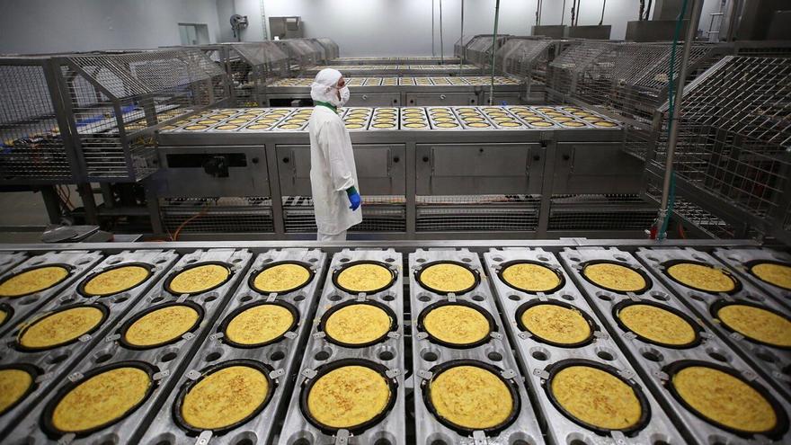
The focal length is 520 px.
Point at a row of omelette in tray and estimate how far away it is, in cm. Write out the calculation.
Position in the image: (395, 120)
Opposite edges: (165, 127), (611, 120)
Span in pixels = sqrt((611 - 165)**2 + (127 - 120)**2) = 446 px
Real span ~ 409.5 cm
Depth = focal length * real span / span in pixels = 520 * 409.5 / 446 = 477.4 cm
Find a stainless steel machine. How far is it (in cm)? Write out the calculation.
Position in the image: (405, 174)
Opposite edges: (146, 182), (639, 174)
Span in pixels = sqrt((639 - 146)**2 + (182 - 174)**2) = 493 px
Real span ~ 414.5 cm
Depth = focal length * real span / span in pixels = 520 * 414.5 / 493 = 437.2 cm
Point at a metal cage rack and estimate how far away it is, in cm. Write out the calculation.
Position in the image: (624, 73)
Opposite edges: (546, 80), (723, 53)
Span in pixels = sqrt((723 - 546)**2 + (80 - 53)**2) = 179 px
Real span ~ 143.0 cm
Depth = focal length * real span / span in pixels = 520 * 143.0 / 179 = 415.4 cm
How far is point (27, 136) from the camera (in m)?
3.73
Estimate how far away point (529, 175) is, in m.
4.33
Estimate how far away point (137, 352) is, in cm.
181.6
